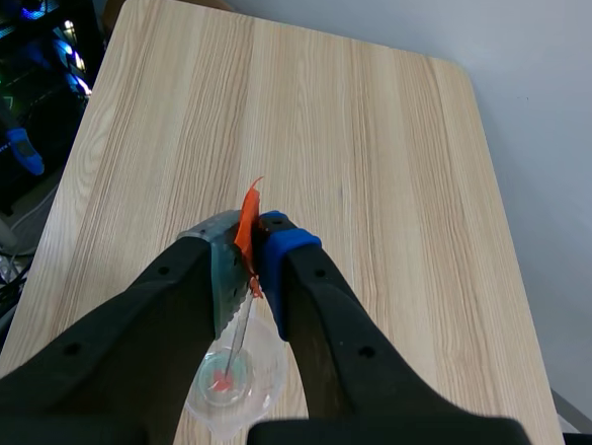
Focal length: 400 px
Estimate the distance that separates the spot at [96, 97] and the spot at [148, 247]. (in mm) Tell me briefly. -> They're about 228 millimeters apart.
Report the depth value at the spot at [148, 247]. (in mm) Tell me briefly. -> 446 millimeters.
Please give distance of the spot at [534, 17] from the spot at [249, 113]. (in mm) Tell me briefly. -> Approximately 472 millimeters.
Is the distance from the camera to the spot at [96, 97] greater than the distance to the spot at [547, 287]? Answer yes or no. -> No
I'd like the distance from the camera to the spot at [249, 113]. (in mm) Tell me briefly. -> It's 565 millimeters away.
